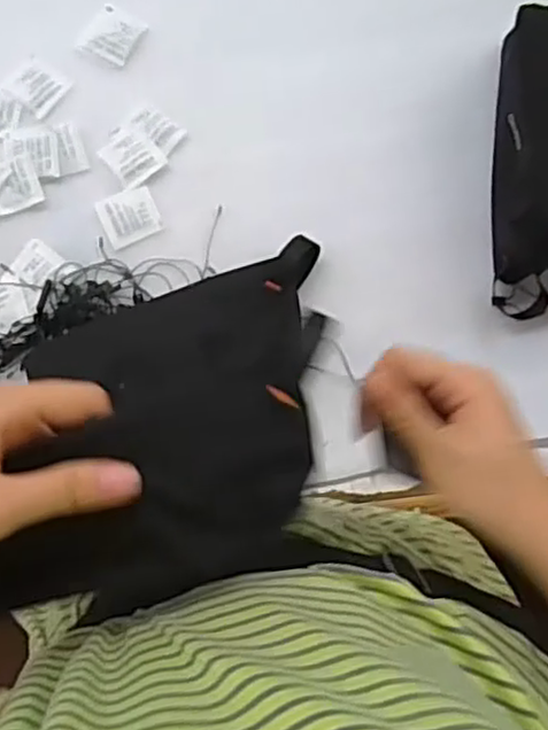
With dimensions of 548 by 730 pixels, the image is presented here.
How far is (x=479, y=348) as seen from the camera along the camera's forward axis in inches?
22.26

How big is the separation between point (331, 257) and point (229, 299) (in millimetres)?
85

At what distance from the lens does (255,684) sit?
295 mm

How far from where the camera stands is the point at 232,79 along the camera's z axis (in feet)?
1.856

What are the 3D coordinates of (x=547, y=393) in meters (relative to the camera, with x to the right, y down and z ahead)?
(0.198, 0.018, 0.564)

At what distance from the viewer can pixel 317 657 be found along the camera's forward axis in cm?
30.6

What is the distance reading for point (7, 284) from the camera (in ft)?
1.810

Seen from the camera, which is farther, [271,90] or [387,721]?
[271,90]

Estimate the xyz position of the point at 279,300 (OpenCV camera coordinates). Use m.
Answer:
(0.004, -0.047, 0.541)

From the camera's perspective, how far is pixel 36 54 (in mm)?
566

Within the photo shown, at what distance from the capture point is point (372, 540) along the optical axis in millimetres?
433

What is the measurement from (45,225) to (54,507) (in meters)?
0.306

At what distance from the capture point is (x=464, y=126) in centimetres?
56.4

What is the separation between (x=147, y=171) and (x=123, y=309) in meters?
0.106

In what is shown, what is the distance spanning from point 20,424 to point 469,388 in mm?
209

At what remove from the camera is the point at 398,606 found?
0.370 meters

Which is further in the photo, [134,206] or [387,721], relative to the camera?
[134,206]

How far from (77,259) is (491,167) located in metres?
0.319

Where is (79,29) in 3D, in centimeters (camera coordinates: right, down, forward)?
(-15.2, -26.3, 56.7)

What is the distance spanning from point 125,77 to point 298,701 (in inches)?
18.00

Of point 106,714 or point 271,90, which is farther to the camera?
point 271,90
